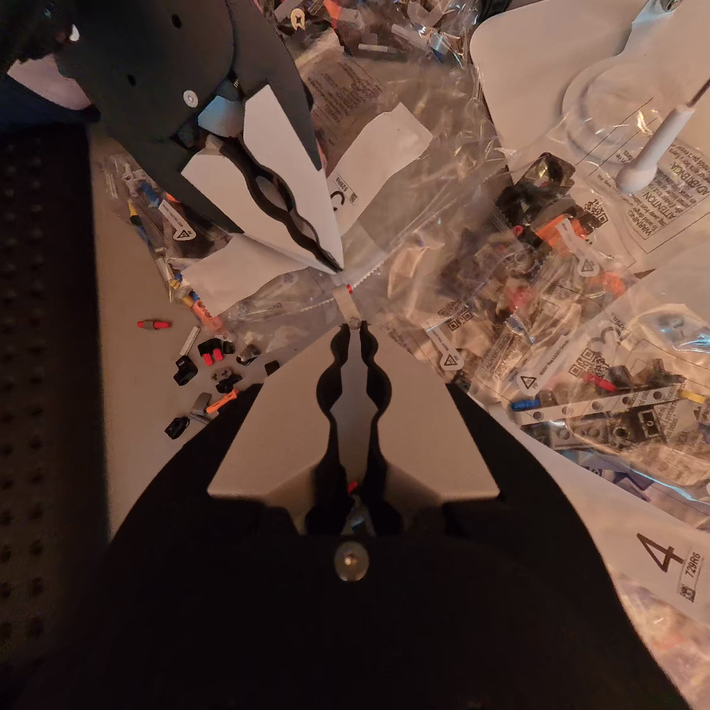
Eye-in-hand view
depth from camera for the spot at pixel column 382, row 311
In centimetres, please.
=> 20.5cm.
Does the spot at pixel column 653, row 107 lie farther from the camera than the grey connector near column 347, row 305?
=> Yes.
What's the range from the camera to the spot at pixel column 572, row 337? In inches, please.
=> 6.6in.
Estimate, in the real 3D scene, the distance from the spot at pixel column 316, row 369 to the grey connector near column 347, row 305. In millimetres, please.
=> 55mm.
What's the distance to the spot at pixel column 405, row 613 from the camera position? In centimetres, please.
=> 4.4cm.
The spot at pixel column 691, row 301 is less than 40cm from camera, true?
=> Yes.
